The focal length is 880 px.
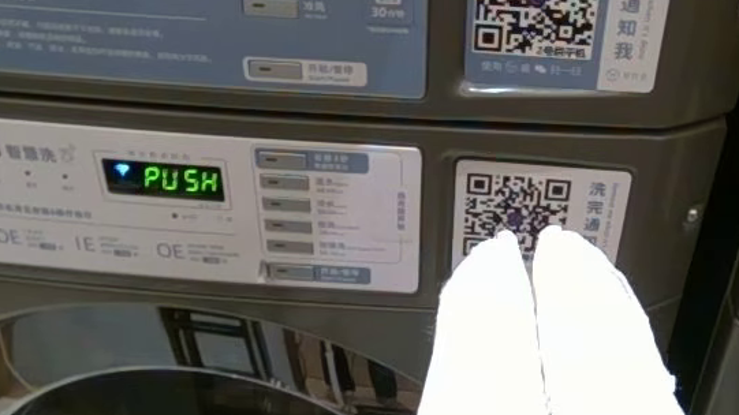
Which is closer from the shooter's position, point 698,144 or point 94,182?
point 698,144

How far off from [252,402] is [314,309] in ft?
0.413

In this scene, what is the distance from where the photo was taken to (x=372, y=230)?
53.6 centimetres

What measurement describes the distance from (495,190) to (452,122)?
51 millimetres

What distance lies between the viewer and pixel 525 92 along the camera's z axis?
477 millimetres

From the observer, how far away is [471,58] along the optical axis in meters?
0.470

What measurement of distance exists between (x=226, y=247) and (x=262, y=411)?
167mm

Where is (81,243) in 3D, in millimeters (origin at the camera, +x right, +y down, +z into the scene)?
(-178, 23, 571)

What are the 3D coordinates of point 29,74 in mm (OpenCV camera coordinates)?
(-183, -71, 508)

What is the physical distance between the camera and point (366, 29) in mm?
465

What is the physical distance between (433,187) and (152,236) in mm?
178

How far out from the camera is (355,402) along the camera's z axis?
0.635 m

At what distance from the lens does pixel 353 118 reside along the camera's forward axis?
1.637 ft

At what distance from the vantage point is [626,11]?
446 millimetres

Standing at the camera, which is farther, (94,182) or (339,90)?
(94,182)

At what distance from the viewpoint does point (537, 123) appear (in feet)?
1.608

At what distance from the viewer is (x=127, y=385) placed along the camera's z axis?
670 millimetres

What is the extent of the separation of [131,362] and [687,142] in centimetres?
41.0

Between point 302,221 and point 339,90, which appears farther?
point 302,221

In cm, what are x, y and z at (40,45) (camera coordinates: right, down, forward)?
(-17.2, -8.4, 49.6)

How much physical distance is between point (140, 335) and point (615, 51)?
37.1 centimetres
